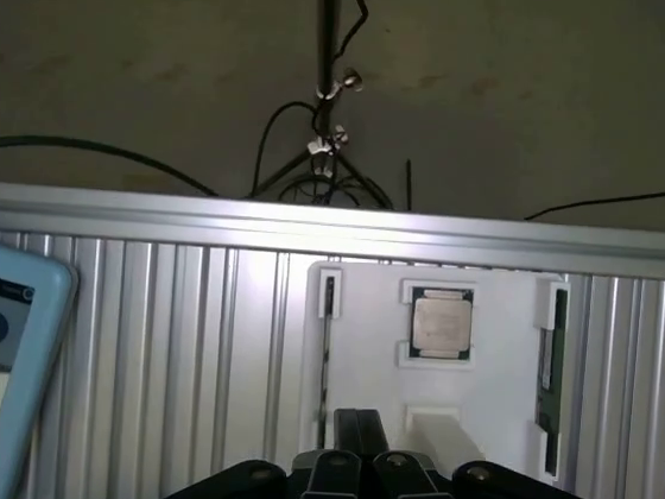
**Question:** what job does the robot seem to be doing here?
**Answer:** it seems to be handling computer parts like a cpu and memory sticks held in a fixture.

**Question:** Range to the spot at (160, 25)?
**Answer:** Roughly 48.0 inches.

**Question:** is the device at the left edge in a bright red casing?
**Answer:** no, its casing is light blue.

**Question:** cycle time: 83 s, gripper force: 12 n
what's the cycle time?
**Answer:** the cycle time is 83 s.

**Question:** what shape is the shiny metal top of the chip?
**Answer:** roughly square

